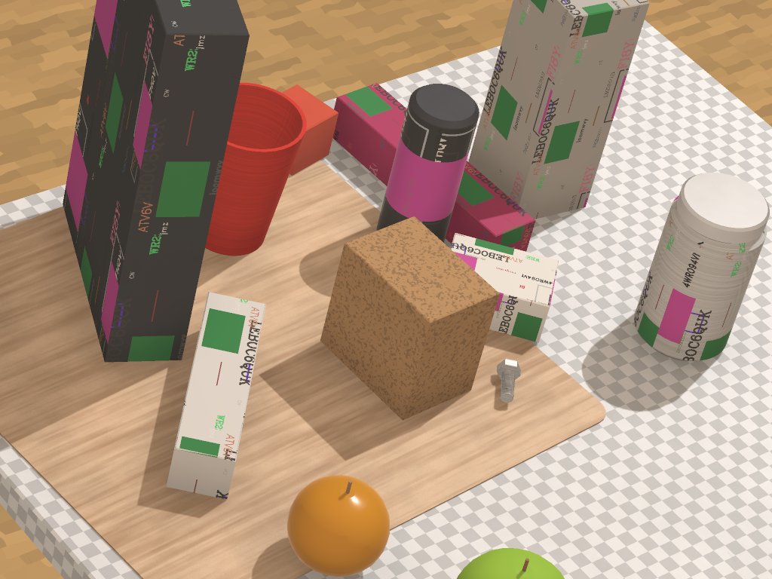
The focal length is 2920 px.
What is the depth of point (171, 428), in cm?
204.3
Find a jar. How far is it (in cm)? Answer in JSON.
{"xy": [702, 267], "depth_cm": 214.7}
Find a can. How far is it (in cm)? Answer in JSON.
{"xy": [430, 157], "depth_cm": 217.1}
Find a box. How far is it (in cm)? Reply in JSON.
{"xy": [216, 396], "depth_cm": 202.0}
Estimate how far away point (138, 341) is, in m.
2.074
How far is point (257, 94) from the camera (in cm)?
218.1
